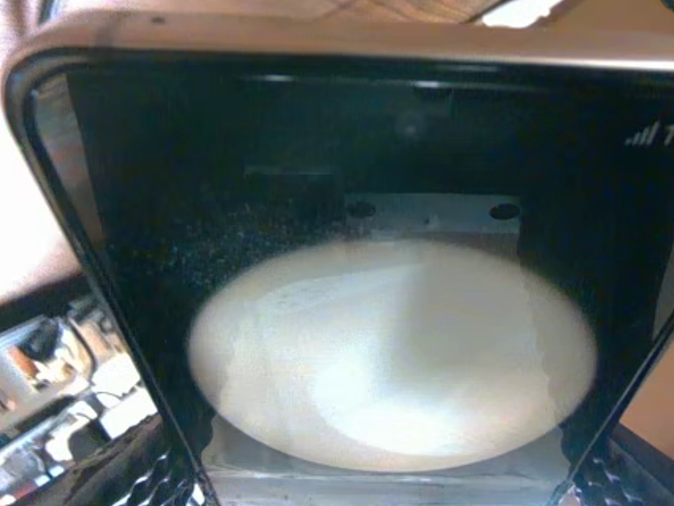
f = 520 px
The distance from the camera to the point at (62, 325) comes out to 43.6 centimetres.
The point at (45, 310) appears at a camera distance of 41.6 centimetres.
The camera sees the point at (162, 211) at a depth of 6.5 centimetres.
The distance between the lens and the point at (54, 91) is 5.6 centimetres.
